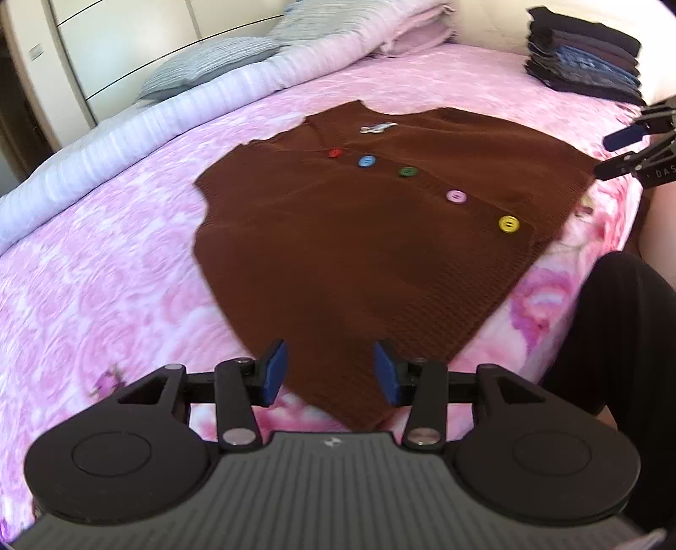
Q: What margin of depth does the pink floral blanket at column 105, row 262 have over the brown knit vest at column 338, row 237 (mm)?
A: 103mm.
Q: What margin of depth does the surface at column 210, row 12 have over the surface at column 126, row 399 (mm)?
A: 1410mm.
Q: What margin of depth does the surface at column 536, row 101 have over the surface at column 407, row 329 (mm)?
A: 303mm.
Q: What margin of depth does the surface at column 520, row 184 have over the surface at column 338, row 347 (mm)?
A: 86mm.
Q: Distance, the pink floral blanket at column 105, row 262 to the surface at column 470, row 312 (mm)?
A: 480mm.
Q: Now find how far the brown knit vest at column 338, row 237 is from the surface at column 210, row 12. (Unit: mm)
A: 2248mm.
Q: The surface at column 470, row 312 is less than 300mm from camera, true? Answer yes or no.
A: Yes.
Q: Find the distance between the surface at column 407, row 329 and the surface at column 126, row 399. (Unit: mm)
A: 177mm.
